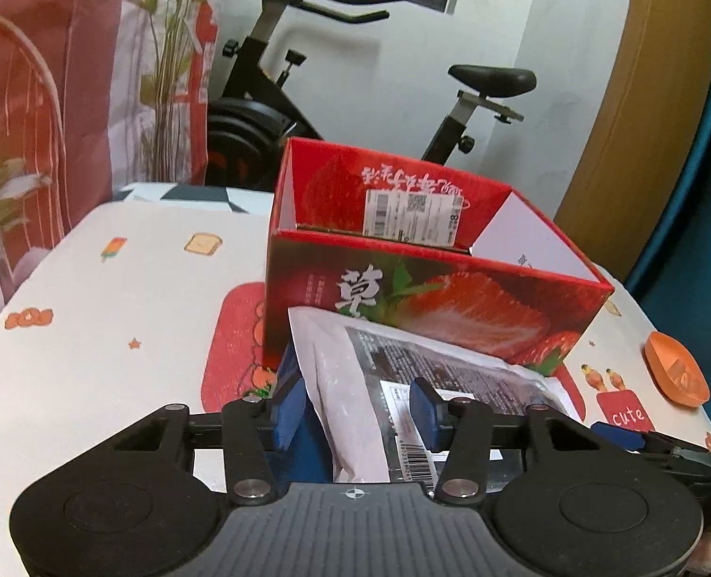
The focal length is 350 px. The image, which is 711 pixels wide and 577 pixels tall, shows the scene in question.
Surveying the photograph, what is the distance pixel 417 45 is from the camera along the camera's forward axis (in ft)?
3.15

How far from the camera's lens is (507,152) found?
1040 millimetres

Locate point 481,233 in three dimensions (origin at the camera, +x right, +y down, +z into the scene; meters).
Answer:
(0.176, -0.079, 0.473)

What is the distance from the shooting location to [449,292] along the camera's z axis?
0.24 meters

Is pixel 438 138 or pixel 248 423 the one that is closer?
pixel 248 423

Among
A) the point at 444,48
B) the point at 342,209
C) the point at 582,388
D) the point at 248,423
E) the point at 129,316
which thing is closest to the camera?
the point at 248,423

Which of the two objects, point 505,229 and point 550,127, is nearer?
point 505,229

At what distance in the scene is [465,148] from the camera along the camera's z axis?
911 millimetres

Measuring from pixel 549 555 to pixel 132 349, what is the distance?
30.9cm

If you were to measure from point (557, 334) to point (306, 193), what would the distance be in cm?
31.8

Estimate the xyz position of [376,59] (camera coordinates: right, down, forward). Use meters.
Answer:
(0.067, -0.757, 0.986)

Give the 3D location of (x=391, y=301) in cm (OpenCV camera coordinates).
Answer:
(2.4, 0.9, 24.1)

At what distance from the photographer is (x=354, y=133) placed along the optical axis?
1136 millimetres

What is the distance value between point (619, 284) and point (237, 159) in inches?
39.06

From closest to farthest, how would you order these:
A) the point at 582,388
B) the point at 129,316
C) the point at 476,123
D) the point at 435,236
the point at 129,316 → the point at 582,388 → the point at 435,236 → the point at 476,123

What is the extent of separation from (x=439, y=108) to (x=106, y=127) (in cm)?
104.2

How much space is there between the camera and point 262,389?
0.26 metres

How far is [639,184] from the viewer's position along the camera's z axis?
626 millimetres

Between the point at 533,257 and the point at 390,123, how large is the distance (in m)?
0.92

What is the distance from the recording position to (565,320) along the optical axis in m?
0.28

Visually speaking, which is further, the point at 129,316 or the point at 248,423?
the point at 129,316

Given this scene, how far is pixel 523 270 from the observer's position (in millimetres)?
239

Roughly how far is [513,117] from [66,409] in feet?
3.61
